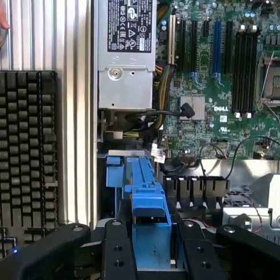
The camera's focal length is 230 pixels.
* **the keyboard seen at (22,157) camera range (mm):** 399
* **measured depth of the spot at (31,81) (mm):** 392
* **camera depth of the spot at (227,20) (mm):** 413
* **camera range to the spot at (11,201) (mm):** 411
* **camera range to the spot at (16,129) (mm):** 394
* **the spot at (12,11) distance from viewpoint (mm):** 408
